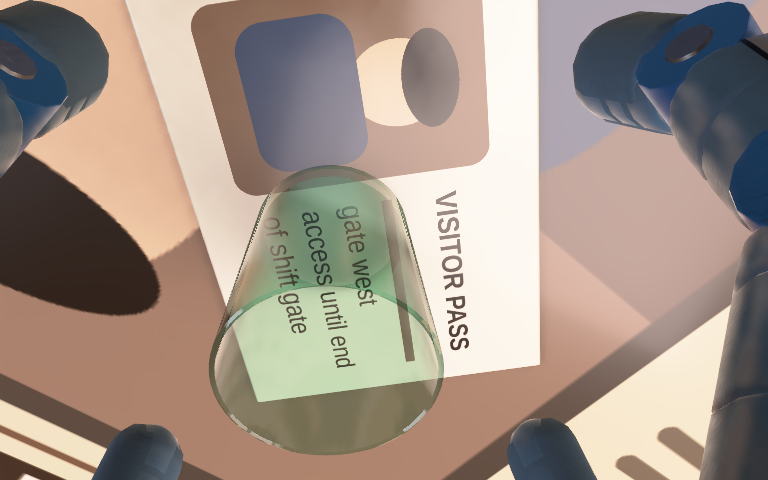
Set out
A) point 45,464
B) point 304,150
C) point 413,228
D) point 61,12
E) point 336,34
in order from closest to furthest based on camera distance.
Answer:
point 61,12 < point 336,34 < point 304,150 < point 413,228 < point 45,464

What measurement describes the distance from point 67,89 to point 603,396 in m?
0.329

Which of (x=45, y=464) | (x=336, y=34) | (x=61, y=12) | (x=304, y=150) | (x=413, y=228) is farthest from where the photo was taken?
(x=45, y=464)

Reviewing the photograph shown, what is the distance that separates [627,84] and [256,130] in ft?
0.616

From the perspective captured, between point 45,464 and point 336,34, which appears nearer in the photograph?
point 336,34

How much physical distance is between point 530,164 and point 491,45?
5.5 centimetres

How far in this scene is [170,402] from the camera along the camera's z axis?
1.129 feet

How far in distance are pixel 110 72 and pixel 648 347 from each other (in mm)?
286

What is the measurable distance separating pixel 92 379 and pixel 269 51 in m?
0.197

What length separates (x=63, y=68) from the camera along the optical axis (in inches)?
3.72

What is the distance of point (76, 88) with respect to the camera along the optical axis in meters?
0.099

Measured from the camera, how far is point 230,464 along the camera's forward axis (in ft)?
1.220

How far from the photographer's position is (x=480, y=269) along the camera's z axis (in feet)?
1.001

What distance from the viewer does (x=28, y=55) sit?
90 millimetres

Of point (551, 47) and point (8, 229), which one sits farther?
point (8, 229)

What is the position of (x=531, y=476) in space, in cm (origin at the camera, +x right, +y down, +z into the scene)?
(3.5, 5.6, 15.5)

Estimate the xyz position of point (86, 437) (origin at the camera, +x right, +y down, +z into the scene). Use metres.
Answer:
(-0.162, 0.107, 0.355)

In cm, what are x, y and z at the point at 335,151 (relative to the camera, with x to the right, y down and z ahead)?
(-2.0, -3.7, 27.0)

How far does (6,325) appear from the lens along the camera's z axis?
31.2 cm

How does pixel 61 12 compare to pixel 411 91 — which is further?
pixel 411 91

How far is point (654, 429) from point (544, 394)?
2.95 inches

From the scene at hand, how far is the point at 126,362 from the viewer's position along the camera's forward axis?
32.8 centimetres

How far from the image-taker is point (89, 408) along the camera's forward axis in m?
0.343
